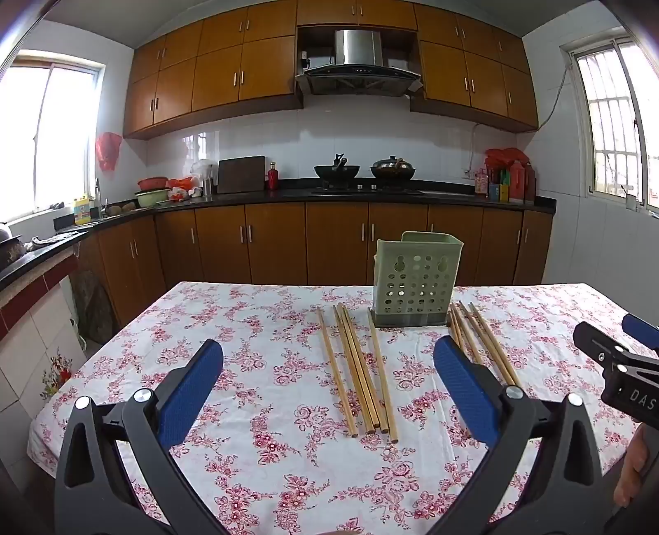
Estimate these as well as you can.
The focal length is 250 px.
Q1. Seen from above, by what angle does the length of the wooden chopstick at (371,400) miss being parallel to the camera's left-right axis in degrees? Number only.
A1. 84

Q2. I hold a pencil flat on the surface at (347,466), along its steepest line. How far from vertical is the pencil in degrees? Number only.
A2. 90

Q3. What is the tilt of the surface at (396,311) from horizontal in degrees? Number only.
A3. 88

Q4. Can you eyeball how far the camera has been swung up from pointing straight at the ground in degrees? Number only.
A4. 70

